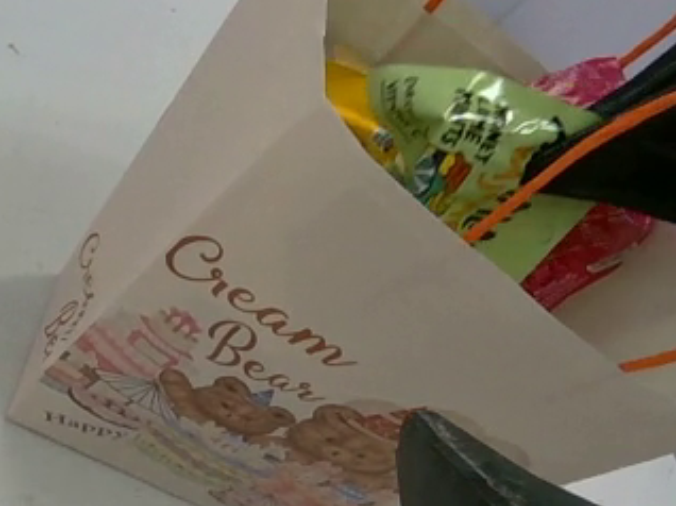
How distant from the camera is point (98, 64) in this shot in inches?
24.58

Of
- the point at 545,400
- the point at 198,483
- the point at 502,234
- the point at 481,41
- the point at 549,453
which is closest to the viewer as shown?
the point at 502,234

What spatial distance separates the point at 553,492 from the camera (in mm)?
105

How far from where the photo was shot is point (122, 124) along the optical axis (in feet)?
1.988

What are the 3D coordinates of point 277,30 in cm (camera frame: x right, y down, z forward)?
(-2.4, -8.3, 32.2)

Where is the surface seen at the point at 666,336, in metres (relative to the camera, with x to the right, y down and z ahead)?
(0.137, 0.037, 0.375)

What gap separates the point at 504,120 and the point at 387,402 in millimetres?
136

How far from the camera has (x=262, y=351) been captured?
354 mm

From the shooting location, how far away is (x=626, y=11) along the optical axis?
0.967 meters

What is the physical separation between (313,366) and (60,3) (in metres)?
0.420

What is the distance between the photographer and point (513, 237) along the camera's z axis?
1.060ft

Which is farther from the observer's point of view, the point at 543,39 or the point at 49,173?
the point at 543,39

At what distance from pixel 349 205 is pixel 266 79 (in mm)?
60

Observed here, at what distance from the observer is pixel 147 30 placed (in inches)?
26.90

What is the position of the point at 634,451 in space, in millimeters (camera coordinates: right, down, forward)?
(123, 84, 364)

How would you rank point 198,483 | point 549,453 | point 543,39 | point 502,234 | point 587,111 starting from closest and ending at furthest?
point 587,111 → point 502,234 → point 549,453 → point 198,483 → point 543,39

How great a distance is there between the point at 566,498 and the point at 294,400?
11.03 inches

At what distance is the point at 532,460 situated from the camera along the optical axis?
382 millimetres

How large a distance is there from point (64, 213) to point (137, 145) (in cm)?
9.7

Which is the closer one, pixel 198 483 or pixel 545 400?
pixel 545 400

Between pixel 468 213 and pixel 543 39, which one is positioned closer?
pixel 468 213

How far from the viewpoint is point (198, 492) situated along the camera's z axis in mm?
455

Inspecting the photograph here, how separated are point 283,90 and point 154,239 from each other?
0.289ft
